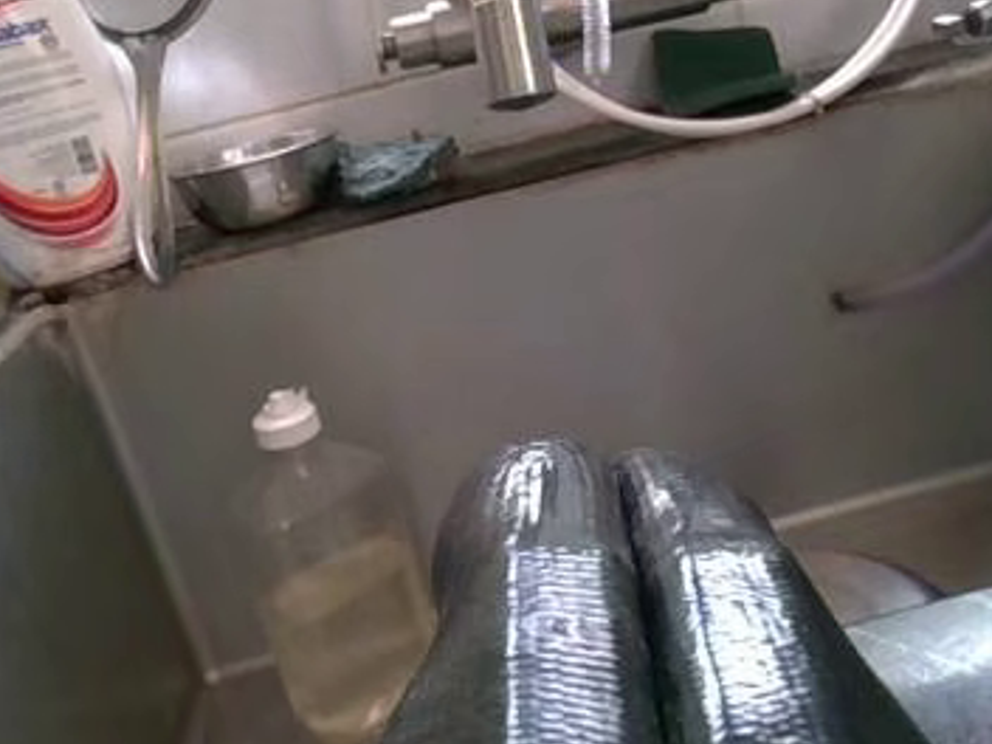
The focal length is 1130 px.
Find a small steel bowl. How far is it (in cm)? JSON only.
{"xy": [266, 181], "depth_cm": 53.8}
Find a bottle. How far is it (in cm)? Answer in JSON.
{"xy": [345, 596], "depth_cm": 53.1}
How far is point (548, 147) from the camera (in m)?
0.56
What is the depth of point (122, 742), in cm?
47.5
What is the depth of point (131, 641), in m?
0.52
